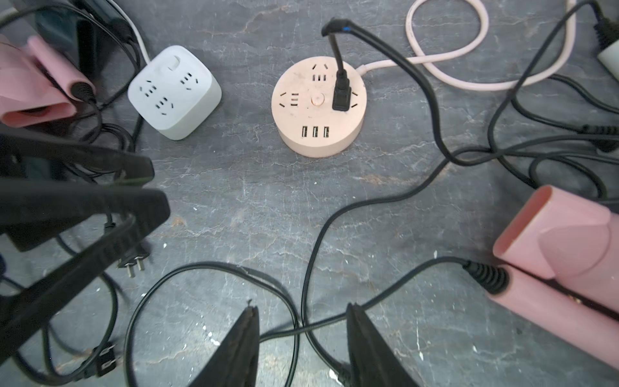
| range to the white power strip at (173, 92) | 11 in |
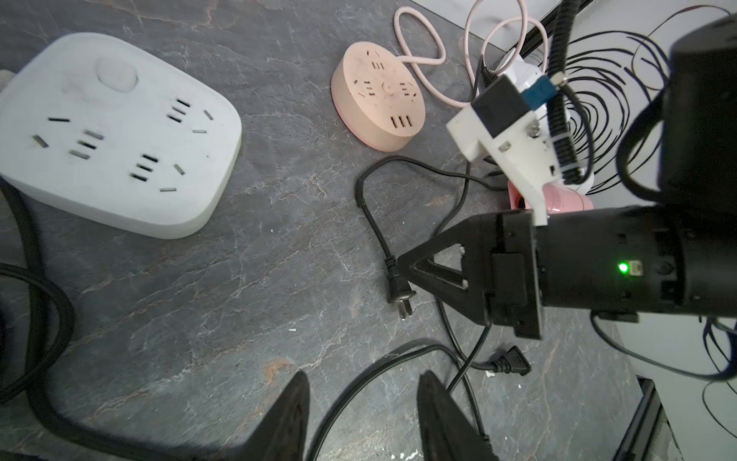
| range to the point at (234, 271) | 7 in |
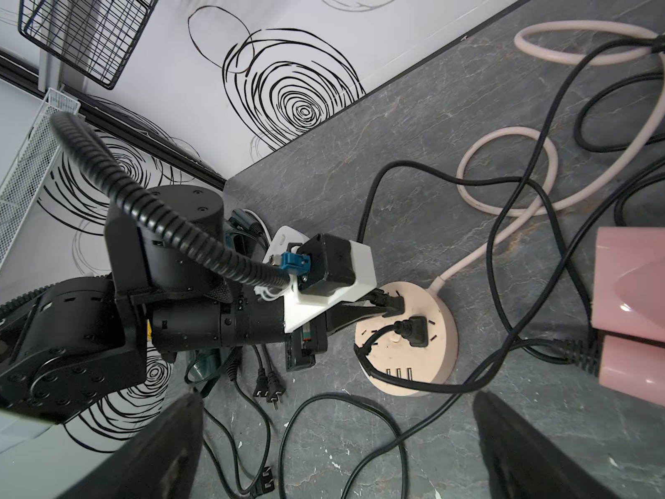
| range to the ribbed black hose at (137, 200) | 4 in |
